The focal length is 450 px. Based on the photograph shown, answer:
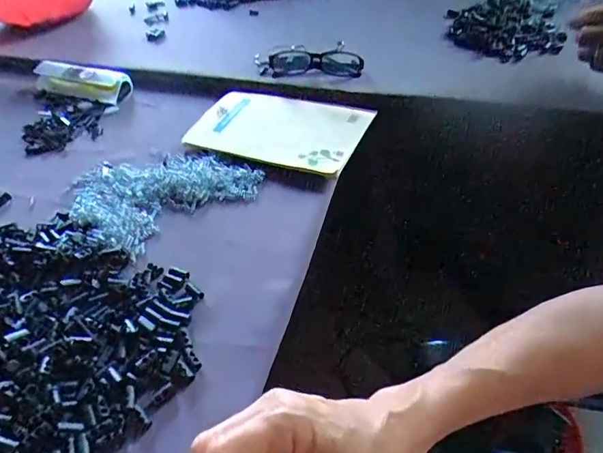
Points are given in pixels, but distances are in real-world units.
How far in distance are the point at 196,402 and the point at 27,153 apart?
44.4 centimetres

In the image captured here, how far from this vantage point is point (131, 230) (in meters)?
0.456

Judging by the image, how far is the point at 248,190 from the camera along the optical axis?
495 millimetres

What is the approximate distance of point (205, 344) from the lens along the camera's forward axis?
1.178 ft

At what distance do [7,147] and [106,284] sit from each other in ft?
1.098

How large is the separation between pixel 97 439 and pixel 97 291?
13.3cm

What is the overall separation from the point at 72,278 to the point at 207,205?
14.9 centimetres

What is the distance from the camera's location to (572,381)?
0.304 meters

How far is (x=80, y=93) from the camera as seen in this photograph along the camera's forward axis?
0.666 m

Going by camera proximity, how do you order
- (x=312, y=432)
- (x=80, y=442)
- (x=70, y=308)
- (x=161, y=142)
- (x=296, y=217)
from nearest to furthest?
1. (x=312, y=432)
2. (x=80, y=442)
3. (x=70, y=308)
4. (x=296, y=217)
5. (x=161, y=142)

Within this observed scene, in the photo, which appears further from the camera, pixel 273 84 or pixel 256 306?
pixel 273 84

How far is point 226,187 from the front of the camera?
497 millimetres

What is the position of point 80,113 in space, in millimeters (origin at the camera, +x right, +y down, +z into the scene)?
(-314, -161, 635)

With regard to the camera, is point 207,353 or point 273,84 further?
point 273,84

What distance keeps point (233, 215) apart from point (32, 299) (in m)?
0.199

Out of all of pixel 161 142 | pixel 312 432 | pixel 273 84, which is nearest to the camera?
pixel 312 432

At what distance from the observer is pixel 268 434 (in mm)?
212

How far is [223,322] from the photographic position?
0.376 metres

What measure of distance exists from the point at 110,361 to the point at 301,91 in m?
0.442

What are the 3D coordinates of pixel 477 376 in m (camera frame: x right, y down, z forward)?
(0.110, 0.093, 0.278)

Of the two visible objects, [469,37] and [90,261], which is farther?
[469,37]

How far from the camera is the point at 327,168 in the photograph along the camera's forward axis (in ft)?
1.625

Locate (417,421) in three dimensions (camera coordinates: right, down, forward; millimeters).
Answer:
(65, 110, 251)
